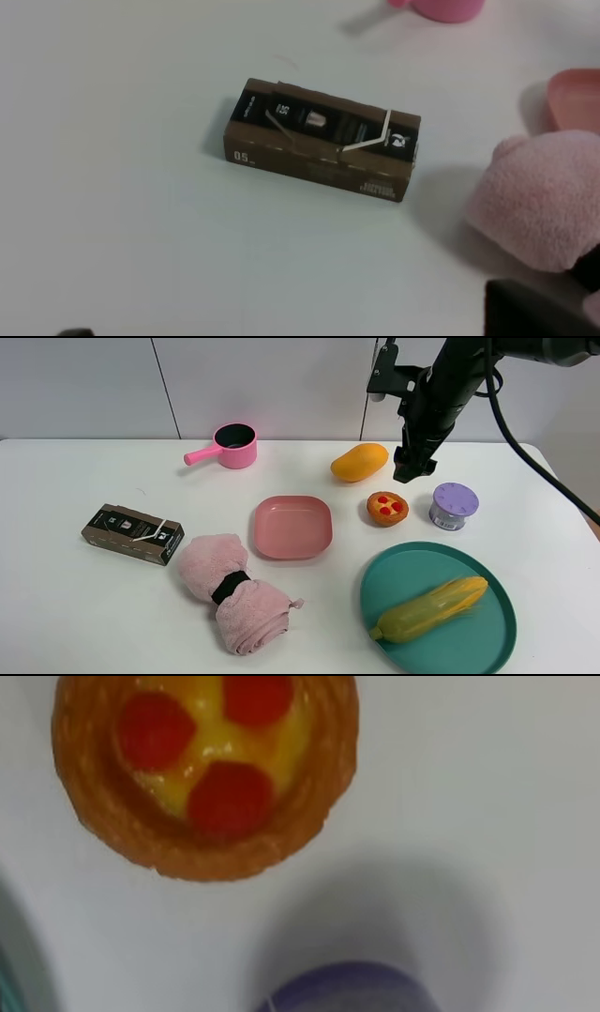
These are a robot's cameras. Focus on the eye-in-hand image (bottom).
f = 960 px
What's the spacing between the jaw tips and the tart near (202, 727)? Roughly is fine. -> 11 cm.
